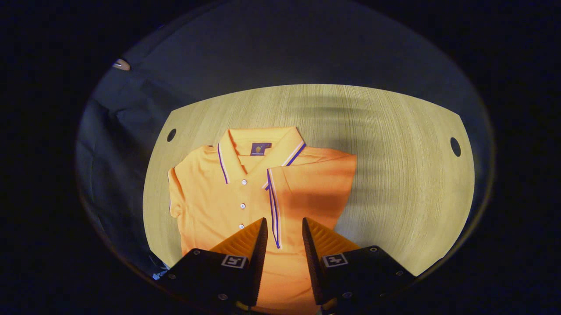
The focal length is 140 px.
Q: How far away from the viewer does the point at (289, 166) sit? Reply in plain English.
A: The z-distance from the camera to the point at (289, 166) is 22.7 cm.
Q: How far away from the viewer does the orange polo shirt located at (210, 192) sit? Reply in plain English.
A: The z-distance from the camera to the orange polo shirt located at (210, 192) is 25.2 cm.
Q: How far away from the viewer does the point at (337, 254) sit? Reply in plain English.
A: The z-distance from the camera to the point at (337, 254) is 6.6 cm.
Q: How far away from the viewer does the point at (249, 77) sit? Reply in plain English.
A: The z-distance from the camera to the point at (249, 77) is 28.1 cm.
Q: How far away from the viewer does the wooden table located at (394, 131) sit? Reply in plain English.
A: The z-distance from the camera to the wooden table located at (394, 131) is 20.0 cm.
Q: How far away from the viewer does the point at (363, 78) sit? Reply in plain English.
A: The z-distance from the camera to the point at (363, 78) is 21.8 cm.
